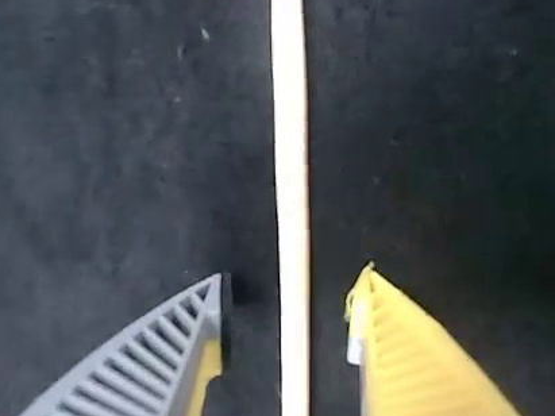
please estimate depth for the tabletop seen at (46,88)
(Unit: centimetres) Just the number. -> 11.6
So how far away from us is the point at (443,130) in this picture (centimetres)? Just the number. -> 11.4
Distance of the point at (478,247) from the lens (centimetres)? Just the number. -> 12.0
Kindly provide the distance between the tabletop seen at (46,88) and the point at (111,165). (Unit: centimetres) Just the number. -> 1.9
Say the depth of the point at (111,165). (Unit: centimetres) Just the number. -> 12.0
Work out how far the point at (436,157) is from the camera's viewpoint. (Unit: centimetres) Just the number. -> 11.5
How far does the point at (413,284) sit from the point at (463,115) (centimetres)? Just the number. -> 3.4
